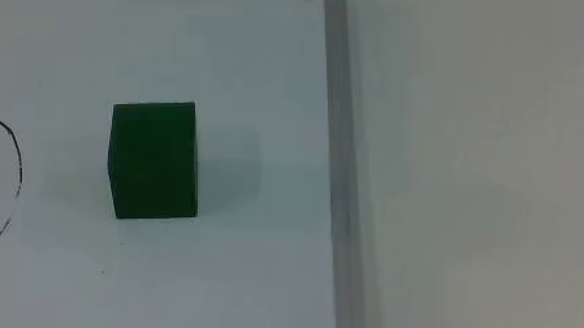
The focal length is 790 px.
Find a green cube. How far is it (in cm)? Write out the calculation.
Location: (152, 158)
Edges: (151, 103), (153, 217)
Span in pixels = sqrt((153 - 151)^2 + (217 - 103)^2) = 114 px
Real span ≈ 6.7 cm
Depth = focal length * real span / span in pixels = 790 * 6.7 / 114 = 46.4 cm
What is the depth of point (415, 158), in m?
0.50
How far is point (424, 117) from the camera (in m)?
0.52
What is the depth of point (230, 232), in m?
0.46
